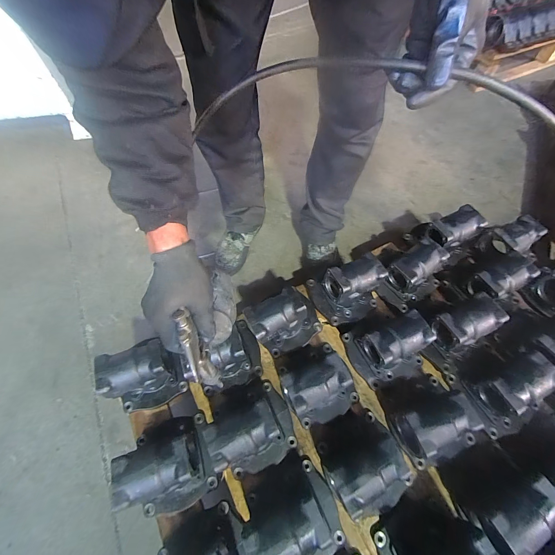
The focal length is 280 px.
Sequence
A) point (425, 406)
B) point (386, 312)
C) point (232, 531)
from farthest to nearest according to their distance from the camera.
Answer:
point (386, 312) → point (425, 406) → point (232, 531)

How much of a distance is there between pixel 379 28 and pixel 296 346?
0.586m

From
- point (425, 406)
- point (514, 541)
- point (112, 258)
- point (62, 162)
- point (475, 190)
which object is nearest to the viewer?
point (514, 541)

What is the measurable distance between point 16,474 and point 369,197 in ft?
4.140

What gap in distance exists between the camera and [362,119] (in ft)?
1.654

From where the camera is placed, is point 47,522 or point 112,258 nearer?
point 47,522

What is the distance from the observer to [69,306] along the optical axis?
2.736 feet

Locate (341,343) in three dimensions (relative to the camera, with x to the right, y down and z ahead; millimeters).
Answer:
(151, 158, 656)

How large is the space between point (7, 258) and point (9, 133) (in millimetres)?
654

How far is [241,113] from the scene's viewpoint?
575 mm

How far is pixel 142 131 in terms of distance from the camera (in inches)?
11.44

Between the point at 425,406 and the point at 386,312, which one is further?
the point at 386,312

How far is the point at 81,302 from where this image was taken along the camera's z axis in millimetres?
834

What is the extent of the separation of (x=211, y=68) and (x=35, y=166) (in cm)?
110.7

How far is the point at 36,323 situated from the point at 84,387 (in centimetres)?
28.5

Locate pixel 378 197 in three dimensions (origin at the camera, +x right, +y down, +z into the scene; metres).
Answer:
(0.374, -0.296, 1.020)

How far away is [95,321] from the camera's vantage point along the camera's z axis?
80.9 cm

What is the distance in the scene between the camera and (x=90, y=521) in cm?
59.7

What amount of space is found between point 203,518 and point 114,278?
27.16 inches

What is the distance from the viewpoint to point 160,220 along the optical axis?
12.76 inches

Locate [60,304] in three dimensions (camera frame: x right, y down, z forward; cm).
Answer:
(-66.8, 8.3, 84.9)

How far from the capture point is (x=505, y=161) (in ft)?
3.649
